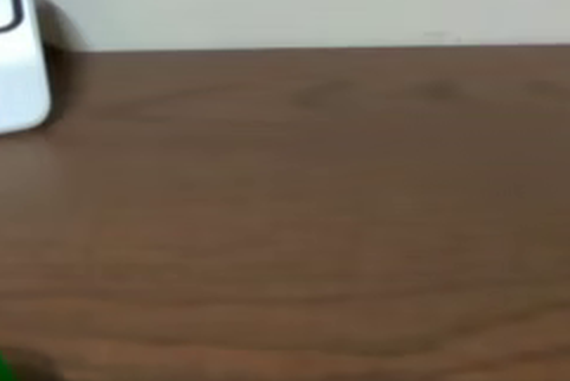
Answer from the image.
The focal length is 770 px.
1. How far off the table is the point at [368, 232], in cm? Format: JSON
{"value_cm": 0.0}
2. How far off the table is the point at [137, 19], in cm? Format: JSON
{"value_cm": 2.6}
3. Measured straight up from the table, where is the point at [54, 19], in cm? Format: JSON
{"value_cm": 2.7}
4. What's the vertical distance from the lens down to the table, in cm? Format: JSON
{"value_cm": 24.0}
